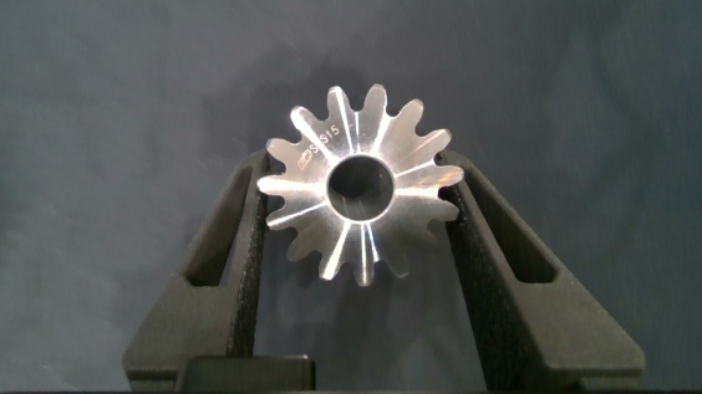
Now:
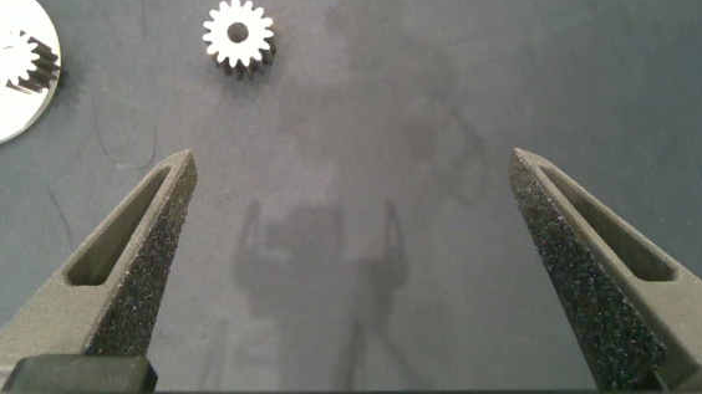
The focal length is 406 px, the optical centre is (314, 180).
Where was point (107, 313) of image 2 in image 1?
on the gripper
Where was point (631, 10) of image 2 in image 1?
out of view
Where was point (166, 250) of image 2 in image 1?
on the gripper
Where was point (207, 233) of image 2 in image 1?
out of view
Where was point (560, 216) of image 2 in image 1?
on the gripper
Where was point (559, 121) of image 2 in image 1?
out of view
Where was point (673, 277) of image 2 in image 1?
on the gripper
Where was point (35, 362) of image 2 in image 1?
on the gripper
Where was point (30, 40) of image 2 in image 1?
out of view
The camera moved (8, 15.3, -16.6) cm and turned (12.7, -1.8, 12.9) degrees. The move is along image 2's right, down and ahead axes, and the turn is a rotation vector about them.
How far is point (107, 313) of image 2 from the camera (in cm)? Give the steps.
Match in image 1: it moves with the camera, so can't triangulate
Depth by eye ~ 7.4 cm
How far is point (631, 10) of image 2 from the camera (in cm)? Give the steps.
Match in image 1: out of view, so can't triangulate
Depth by eye ~ 32.6 cm
